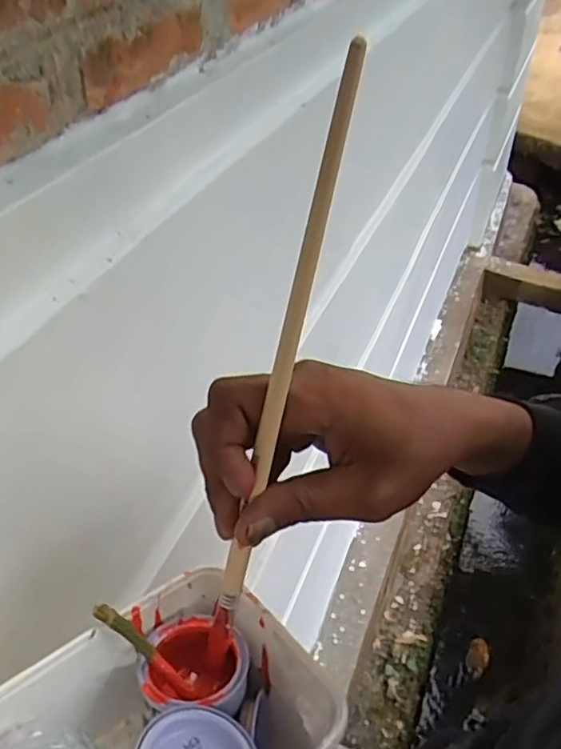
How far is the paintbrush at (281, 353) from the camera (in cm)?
25.2
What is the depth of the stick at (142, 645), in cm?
30.7
